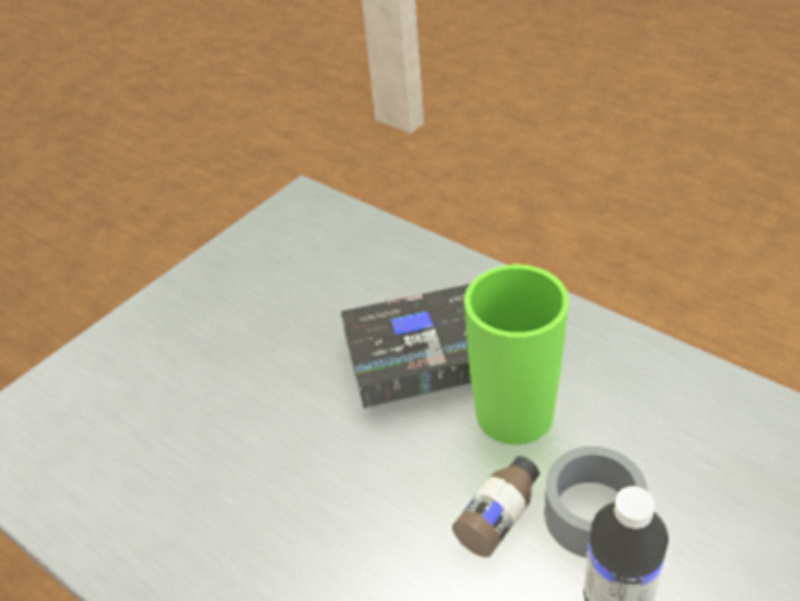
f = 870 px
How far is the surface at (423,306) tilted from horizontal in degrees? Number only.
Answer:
0
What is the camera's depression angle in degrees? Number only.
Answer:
44
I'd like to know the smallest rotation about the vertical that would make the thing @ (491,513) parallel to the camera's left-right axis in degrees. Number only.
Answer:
52
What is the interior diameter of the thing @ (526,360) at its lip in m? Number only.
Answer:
0.091
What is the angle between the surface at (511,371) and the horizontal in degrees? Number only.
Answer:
88
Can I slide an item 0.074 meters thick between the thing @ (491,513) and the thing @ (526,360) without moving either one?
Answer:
no
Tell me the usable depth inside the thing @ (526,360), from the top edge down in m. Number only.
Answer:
0.167
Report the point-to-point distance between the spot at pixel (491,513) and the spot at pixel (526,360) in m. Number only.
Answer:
0.147
